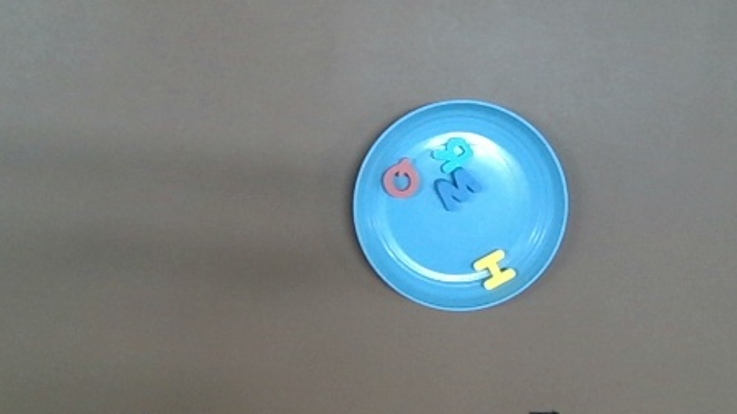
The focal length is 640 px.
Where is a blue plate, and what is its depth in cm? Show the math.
Pixel: (459, 197)
Edge pixels: (354, 205), (567, 205)
Apparent span = 567 - 354 = 213 px
Actual span: about 19.6 cm
Depth = focal length * actual span / apparent span = 640 * 19.6 / 213 = 58.9 cm
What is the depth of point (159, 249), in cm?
61.4
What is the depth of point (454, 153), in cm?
59.1
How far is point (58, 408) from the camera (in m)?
0.637
